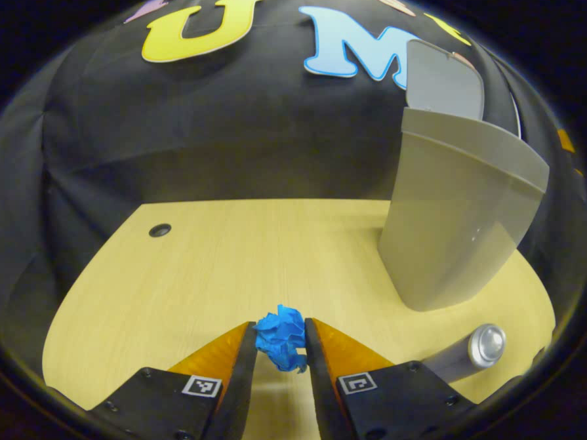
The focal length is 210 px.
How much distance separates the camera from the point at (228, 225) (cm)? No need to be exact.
About 44 cm from the camera.
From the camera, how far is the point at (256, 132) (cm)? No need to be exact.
44 cm, roughly.
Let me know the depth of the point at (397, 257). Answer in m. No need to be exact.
Roughly 0.31 m from the viewpoint.
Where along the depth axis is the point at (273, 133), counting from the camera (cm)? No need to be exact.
Somewhere near 45 cm.
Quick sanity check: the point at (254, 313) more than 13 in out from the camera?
no
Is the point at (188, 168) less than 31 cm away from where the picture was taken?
no
